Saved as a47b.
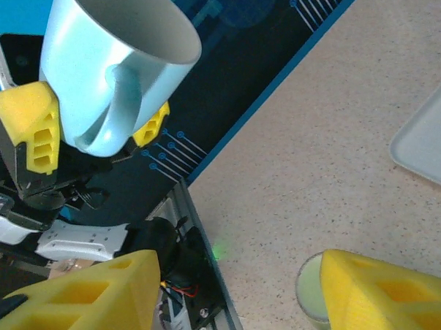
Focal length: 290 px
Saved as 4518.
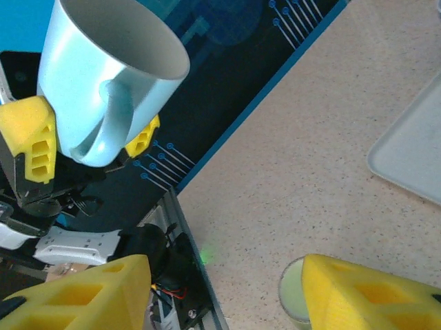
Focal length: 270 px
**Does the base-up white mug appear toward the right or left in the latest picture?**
left

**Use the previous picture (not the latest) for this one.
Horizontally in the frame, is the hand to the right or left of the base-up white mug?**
right

